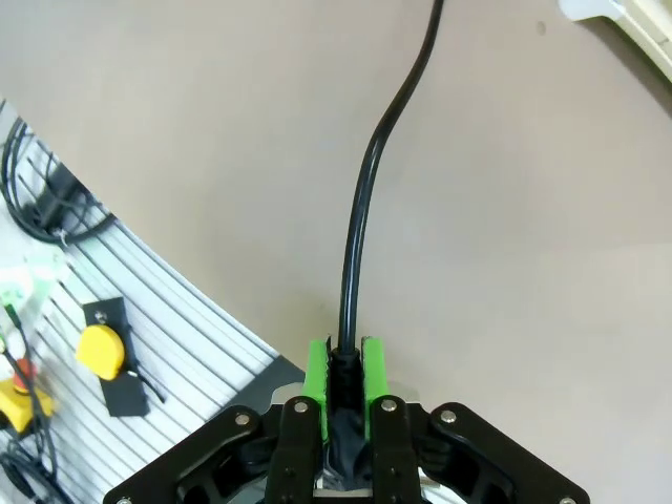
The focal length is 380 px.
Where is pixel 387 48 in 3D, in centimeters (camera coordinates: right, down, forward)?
(4.0, -16.4, 26.2)

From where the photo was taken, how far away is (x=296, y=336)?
26.5 centimetres

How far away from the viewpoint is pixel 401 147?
26.3 cm

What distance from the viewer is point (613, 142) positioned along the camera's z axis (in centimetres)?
26.2

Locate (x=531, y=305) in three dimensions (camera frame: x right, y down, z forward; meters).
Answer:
(0.150, 0.035, 0.265)

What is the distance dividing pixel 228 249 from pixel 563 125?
0.28 metres

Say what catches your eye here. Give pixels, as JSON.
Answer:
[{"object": "black cable", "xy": [362, 226]}]

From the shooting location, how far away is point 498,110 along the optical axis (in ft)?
0.86

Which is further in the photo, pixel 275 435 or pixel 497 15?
pixel 497 15

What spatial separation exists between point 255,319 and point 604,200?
299mm

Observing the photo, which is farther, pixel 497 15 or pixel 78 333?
pixel 78 333

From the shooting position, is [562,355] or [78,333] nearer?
[562,355]

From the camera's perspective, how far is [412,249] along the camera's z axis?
0.26m

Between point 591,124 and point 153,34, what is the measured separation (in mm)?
388

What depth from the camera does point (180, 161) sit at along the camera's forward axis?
264mm

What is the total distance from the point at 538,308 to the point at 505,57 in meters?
0.21

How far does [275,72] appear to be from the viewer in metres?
0.26

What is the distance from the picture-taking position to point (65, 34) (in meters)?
0.26
